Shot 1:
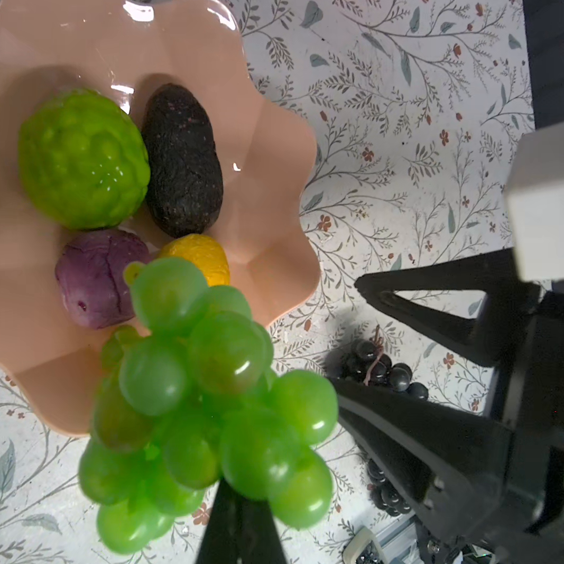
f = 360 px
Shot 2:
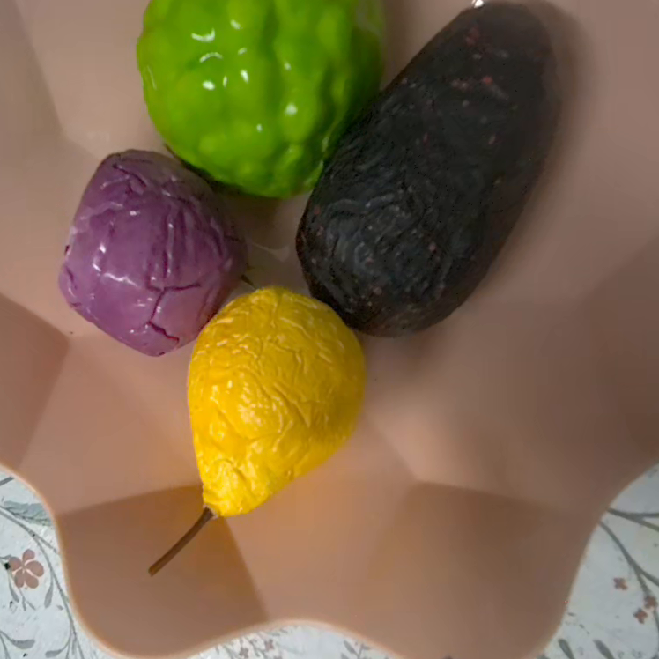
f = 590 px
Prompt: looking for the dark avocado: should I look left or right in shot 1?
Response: Left.

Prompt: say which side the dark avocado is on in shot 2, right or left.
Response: Right.

